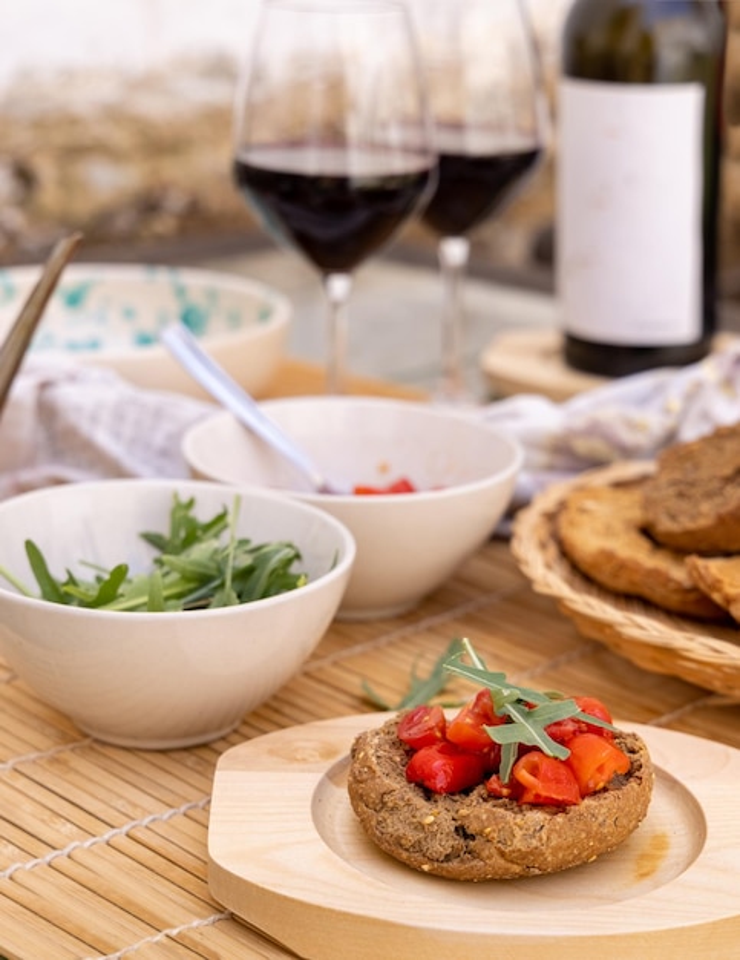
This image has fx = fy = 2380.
the bread crust located at 489,819 major axis length	3.3 in.
farther item, the diced red tomato located at 446,769 vs the white bottle label	The white bottle label.
physical length of the diced red tomato located at 446,769	0.9 in.
bigger in real life the red wine in glass located at 331,200 or the white ceramic bowl located at 379,456	The white ceramic bowl.
length (the white bottle label)	5.1 in.
range the diced red tomato located at 446,769 to the white bottle label located at 630,210	20.7 in.
more distant of the red wine in glass located at 331,200 / the bread crust located at 489,819	The red wine in glass.
